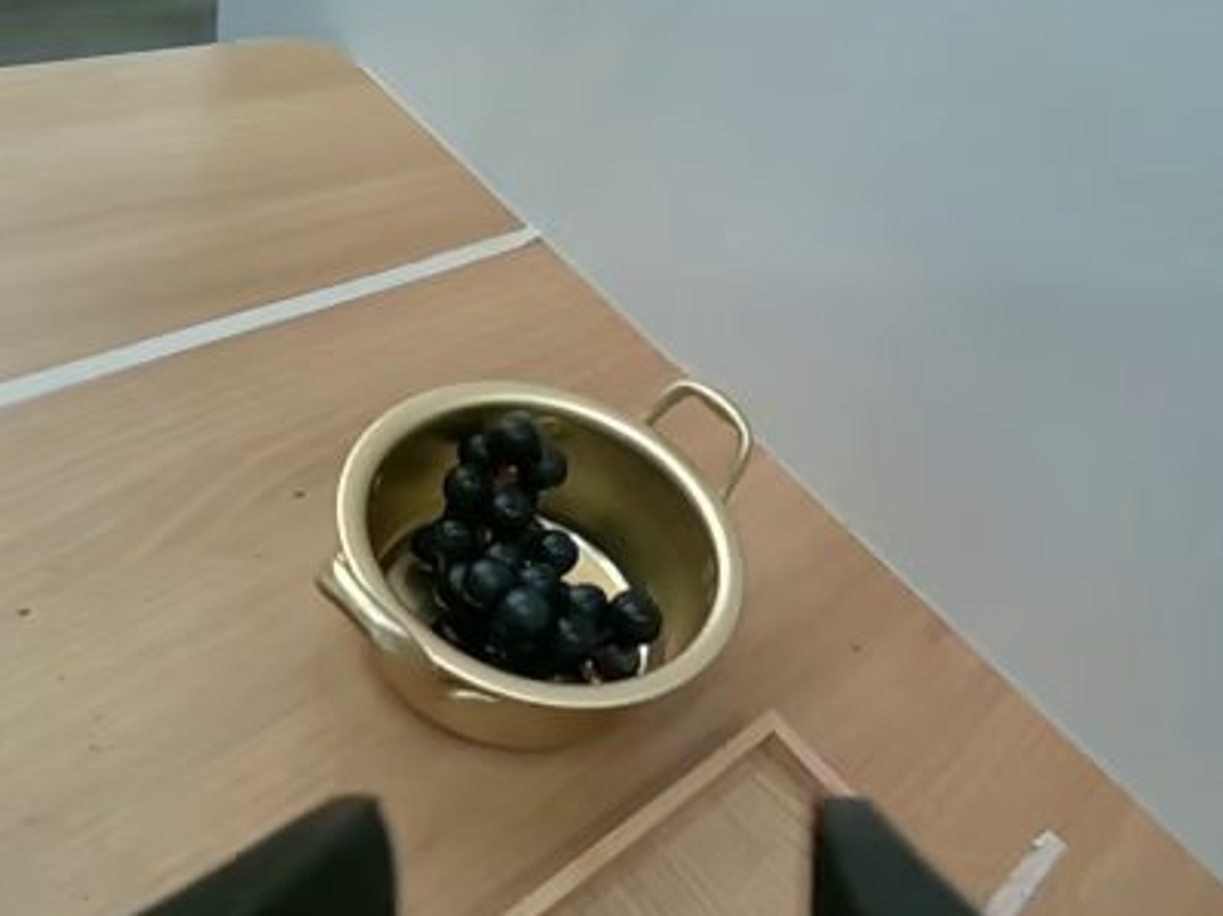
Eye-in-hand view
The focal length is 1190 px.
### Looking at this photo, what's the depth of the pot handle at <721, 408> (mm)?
534 mm

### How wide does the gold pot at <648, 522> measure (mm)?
165 mm

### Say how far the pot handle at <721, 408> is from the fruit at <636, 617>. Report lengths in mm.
110 mm

